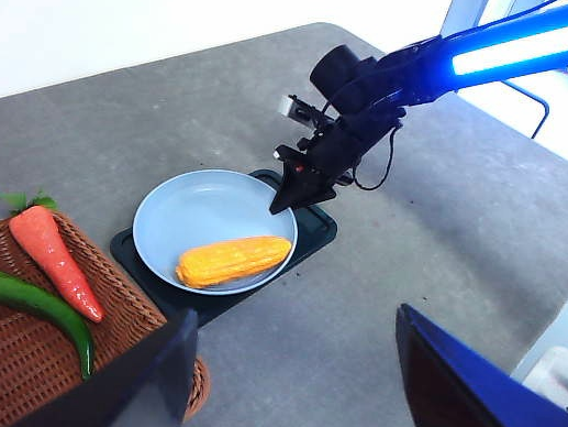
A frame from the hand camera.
Q1. Estimate the camera's range to the basket located at (4, 367). Report lengths in millimeters.
A1. Approximately 478 millimetres.

Q2. Is it more than 900 millimetres from the camera to the red-orange carrot located at (54, 260)?
A2. No.

Q3. What's the z-distance of the long green pepper located at (43, 311) from the camera? Report lengths in millimeters.
A3. Approximately 499 millimetres.

